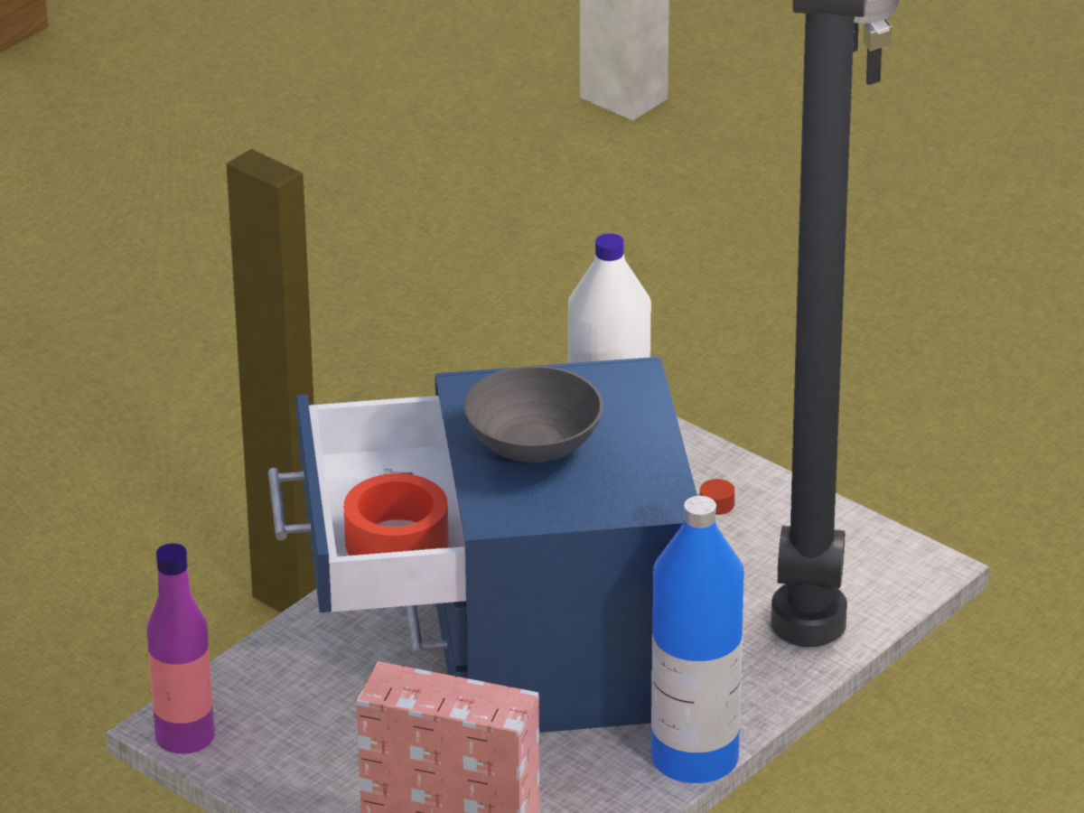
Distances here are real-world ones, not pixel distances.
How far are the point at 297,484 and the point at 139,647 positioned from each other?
0.333 meters

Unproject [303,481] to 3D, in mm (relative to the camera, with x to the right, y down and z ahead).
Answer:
(-241, 77, 4063)

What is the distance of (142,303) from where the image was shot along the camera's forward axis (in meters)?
6.229

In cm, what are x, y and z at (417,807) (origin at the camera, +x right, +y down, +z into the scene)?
(-11.7, 37.8, 377.9)

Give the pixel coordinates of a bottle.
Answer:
(179, 659)

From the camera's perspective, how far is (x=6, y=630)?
556.5cm

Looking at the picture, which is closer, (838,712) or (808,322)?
(808,322)

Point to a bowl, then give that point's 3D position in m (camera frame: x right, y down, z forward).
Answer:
(533, 412), at (-0.009, 0.006, 4.046)

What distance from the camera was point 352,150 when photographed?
6598mm

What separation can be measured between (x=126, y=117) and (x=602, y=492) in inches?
114.02

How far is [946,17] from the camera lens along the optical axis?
6.945 metres

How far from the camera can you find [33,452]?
5910 millimetres

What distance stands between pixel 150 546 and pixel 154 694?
1.744 meters

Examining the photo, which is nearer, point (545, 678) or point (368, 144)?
point (545, 678)

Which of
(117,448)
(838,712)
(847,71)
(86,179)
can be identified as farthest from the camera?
(86,179)

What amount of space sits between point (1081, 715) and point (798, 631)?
1.361 meters

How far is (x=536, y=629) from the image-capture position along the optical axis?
395.9 centimetres

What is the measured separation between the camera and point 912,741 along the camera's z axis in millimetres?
5358

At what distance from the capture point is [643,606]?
396.0cm
